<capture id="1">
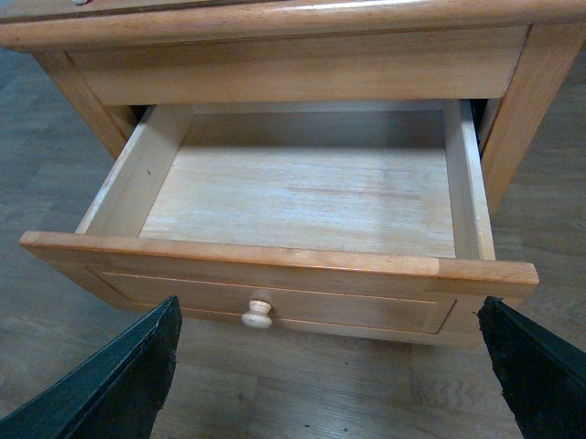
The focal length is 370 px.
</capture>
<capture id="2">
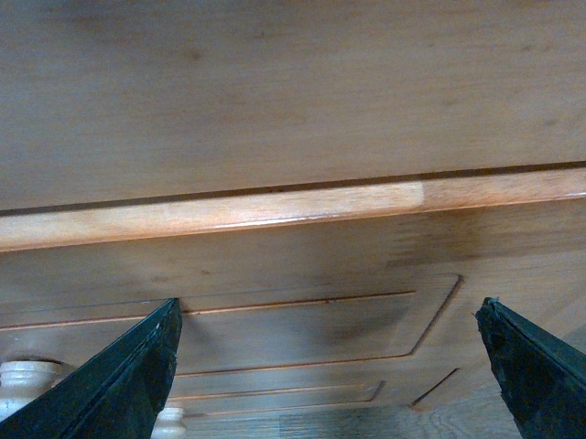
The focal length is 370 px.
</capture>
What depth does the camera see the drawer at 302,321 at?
About 11.2 centimeters from the camera.

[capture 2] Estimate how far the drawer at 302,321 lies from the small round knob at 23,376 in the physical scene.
Somewhere around 9.7 centimeters.

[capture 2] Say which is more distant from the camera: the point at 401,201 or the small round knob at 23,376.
It would be the small round knob at 23,376.

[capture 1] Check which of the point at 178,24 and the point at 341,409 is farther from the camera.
The point at 341,409 sits farther back.

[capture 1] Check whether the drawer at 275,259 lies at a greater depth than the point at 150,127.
no

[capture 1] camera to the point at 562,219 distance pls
Somewhere near 66.5 centimeters.

